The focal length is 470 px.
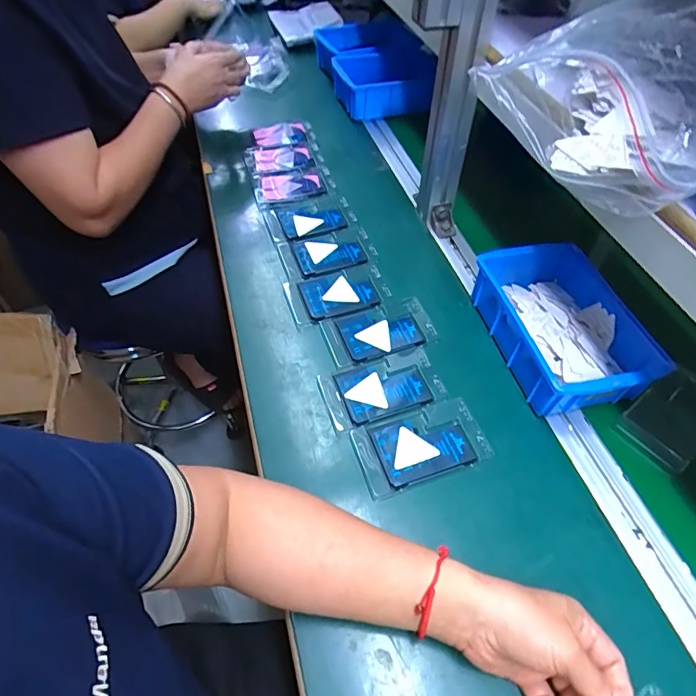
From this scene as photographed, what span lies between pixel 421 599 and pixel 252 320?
0.369m

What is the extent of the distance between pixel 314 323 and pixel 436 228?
23.4 centimetres

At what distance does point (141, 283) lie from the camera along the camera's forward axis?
0.811 metres

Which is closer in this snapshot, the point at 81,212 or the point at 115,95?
the point at 81,212

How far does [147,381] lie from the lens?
1.278m

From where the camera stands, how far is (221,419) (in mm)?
1221

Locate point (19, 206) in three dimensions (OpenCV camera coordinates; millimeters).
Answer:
(-473, -204, 676)

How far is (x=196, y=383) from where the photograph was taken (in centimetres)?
114.4

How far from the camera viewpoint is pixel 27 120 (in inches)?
36.94

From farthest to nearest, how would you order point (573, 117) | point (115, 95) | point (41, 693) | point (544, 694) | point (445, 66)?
point (115, 95) → point (445, 66) → point (573, 117) → point (544, 694) → point (41, 693)

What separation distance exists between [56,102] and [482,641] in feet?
3.485

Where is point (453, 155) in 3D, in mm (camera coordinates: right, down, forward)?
(134, -245, 595)

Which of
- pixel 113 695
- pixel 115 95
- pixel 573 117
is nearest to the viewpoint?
pixel 113 695

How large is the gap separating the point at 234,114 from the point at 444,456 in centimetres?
78.6

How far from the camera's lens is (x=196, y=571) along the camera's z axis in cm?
35.8

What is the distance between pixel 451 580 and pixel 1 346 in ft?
2.955

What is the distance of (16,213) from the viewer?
0.691m

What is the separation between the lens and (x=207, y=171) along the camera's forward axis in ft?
2.576

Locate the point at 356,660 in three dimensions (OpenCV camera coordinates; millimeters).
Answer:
(6, 243, 364)

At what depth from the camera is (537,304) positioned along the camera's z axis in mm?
539

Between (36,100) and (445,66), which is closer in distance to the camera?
(445,66)

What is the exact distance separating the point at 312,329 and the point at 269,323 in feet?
0.174

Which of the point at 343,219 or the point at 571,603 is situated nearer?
the point at 571,603
